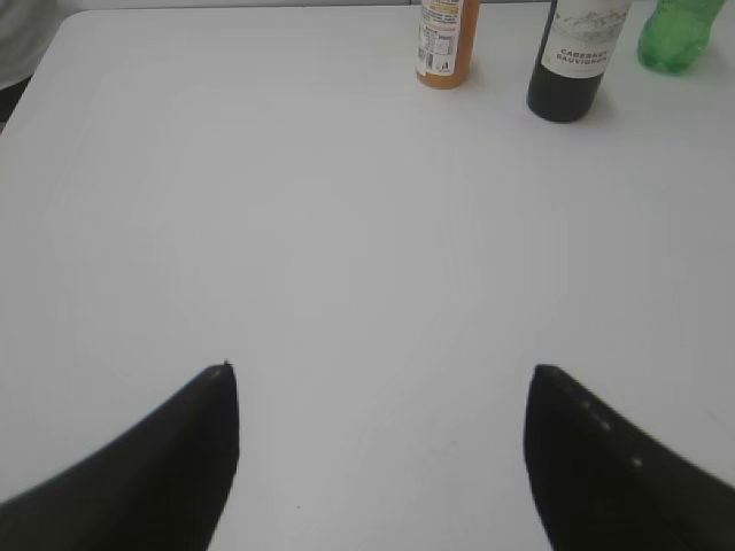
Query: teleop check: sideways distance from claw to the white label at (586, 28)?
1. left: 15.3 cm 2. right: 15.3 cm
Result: 2
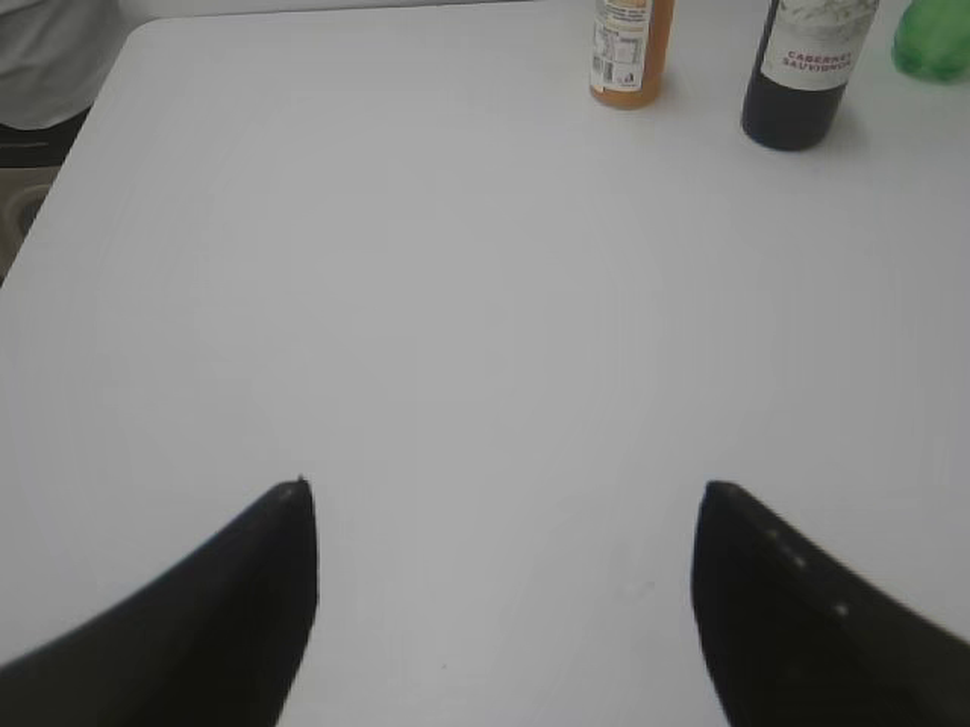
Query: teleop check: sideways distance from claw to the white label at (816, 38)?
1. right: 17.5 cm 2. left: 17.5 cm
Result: 1
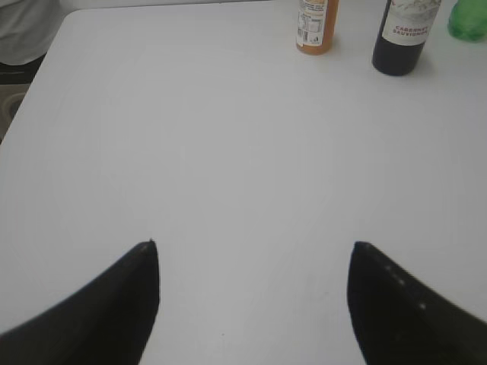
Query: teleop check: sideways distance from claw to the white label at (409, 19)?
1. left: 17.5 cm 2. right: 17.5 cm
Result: 2
